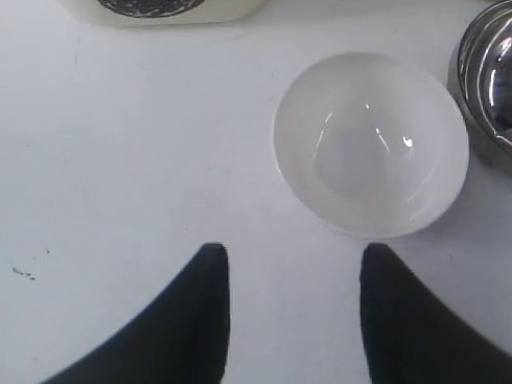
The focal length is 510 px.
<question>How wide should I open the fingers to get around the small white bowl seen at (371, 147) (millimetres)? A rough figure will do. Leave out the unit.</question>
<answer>111</answer>
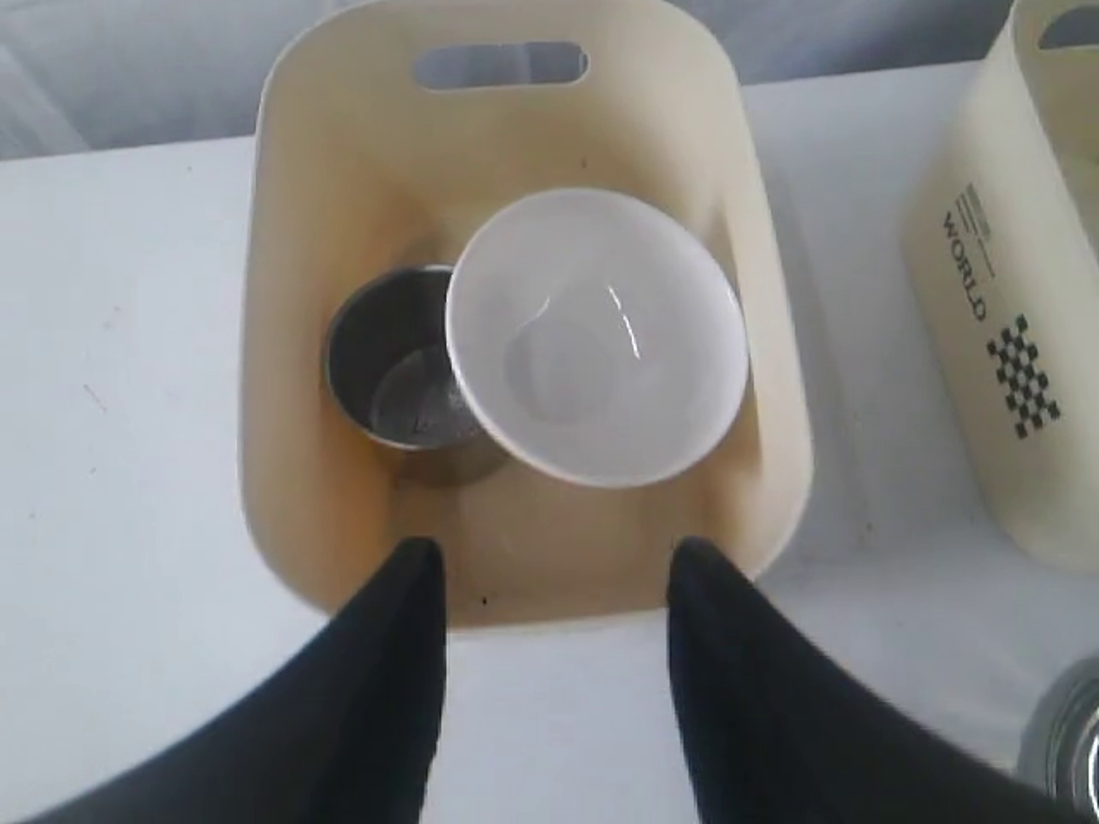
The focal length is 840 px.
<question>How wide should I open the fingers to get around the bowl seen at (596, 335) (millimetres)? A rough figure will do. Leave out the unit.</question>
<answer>110</answer>
